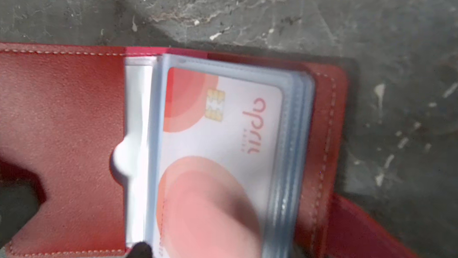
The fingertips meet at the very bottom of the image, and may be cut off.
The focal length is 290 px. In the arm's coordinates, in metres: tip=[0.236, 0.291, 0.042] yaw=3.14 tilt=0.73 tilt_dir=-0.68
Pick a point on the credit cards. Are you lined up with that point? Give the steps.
Credit cards: at (218, 172)
Where the gripper would land, going straight down: (243, 233)
Error right in the picture ≈ -0.011 m
Error up in the picture ≈ 0.019 m
Picture right, in the arm's axes = (cos(yaw), sin(yaw)) = (cos(3.14), sin(3.14)) = (-1.000, 0.002)
Picture up, in the arm's axes = (-sin(yaw), cos(yaw)) = (-0.002, -1.000)
Move = error right * picture right + error up * picture up = -0.011 * (-1.000, 0.002) + 0.019 * (-0.002, -1.000) = (0.011, -0.019) m
Goal = tip + move = (0.236, 0.291) + (0.011, -0.019) = (0.247, 0.272) m
Length of the move = sqrt(0.011^2 + (-0.019)^2) = 0.022 m
Lined up (within 0.02 m)? 0.022 >= 0.02, so no
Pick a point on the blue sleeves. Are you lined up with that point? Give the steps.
Blue sleeves: at (299, 145)
Where the gripper would land, going straight down: (243, 233)
Error right in the picture ≈ 0.021 m
Error up in the picture ≈ 0.033 m
Picture right, in the arm's axes = (cos(yaw), sin(yaw)) = (cos(3.14), sin(3.14)) = (-1.000, 0.002)
Picture up, in the arm's axes = (-sin(yaw), cos(yaw)) = (-0.002, -1.000)
Move = error right * picture right + error up * picture up = 0.021 * (-1.000, 0.002) + 0.033 * (-0.002, -1.000) = (-0.021, -0.033) m
Goal = tip + move = (0.236, 0.291) + (-0.021, -0.033) = (0.215, 0.258) m
Length of the move = sqrt((-0.021)^2 + (-0.033)^2) = 0.039 m
Lined up (within 0.02 m)? 0.039 >= 0.02, so no
